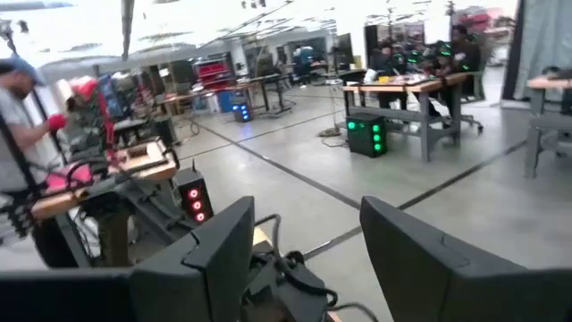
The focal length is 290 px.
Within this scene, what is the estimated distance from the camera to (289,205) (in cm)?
283.7

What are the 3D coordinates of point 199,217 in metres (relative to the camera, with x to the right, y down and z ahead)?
(-0.769, 0.536, 2.630)

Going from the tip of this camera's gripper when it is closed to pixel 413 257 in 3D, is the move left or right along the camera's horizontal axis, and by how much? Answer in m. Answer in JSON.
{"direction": "right", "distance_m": 0.021}

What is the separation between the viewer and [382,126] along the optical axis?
357.9 centimetres

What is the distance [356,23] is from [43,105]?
157.58 inches

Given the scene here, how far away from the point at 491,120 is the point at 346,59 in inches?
88.93

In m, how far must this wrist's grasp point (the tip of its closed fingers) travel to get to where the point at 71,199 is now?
1.96

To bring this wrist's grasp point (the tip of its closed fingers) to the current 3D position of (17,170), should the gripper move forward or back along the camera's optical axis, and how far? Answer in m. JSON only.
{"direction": "forward", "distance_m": 1.580}

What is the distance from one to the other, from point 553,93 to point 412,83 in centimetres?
118.5

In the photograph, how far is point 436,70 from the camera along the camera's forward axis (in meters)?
3.32

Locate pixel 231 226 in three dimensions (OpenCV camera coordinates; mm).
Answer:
(-14, 18, 78)

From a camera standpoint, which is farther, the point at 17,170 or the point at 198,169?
the point at 198,169

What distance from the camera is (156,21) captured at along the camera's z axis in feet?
17.43

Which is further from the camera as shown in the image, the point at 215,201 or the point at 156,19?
the point at 156,19

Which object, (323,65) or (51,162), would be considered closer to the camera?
(51,162)

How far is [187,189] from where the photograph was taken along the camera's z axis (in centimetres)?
253.1

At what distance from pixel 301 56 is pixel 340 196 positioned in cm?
430.9

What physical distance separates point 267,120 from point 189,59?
203.0cm

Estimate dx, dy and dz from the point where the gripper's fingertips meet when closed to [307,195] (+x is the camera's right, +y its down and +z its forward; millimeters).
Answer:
(227, 357, 2865)

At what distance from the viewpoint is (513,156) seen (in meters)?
3.00

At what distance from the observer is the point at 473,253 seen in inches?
2.47

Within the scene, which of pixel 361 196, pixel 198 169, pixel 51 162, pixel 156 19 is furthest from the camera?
pixel 156 19

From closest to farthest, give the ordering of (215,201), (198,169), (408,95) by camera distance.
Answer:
(215,201) < (408,95) < (198,169)

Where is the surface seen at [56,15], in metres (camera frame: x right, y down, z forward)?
(-3.393, -2.125, 4.291)

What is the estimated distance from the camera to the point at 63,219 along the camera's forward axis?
166.1cm

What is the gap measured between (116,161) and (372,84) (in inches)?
113.84

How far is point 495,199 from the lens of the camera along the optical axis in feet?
7.68
